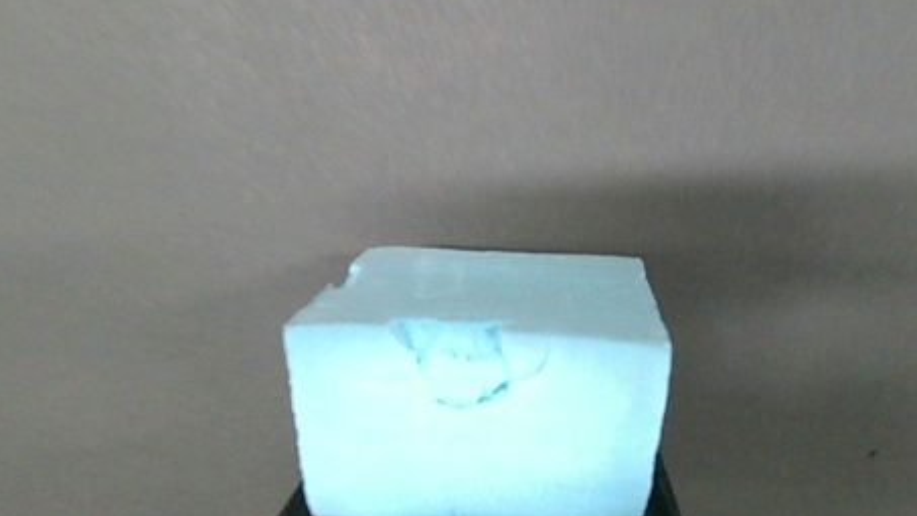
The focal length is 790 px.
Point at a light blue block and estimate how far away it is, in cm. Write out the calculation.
Position in the image: (478, 391)
Edge pixels: (299, 447), (653, 463)
Apparent size = sqrt((653 - 299)**2 + (463 - 447)**2) = 354 px
Actual size ~ 5.8 cm
Depth = focal length * actual size / apparent size = 790 * 5.8 / 354 = 12.9 cm
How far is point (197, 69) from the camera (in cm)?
18.7
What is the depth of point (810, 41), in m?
0.18
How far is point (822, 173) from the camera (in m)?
0.18
